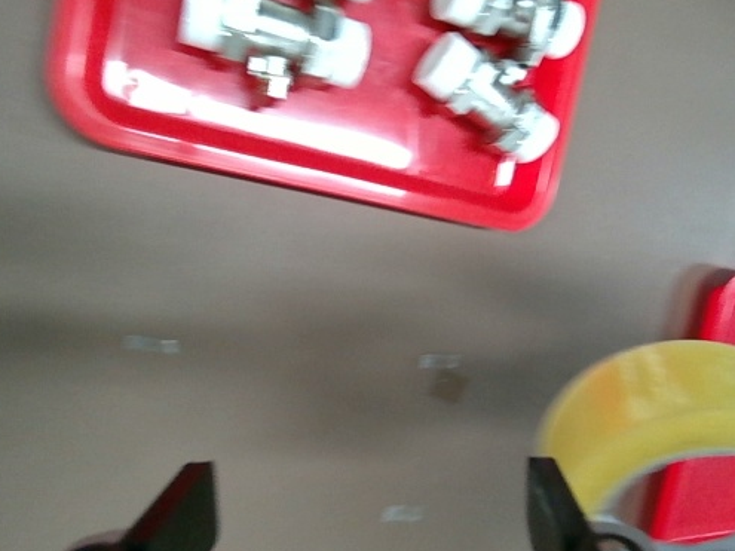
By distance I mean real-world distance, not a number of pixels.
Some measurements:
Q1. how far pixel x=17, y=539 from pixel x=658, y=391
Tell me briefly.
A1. It comes to 38.5 cm.

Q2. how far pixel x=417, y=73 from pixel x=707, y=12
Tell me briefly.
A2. It comes to 30.5 cm.

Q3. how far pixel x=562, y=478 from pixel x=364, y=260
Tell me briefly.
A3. It comes to 29.7 cm.

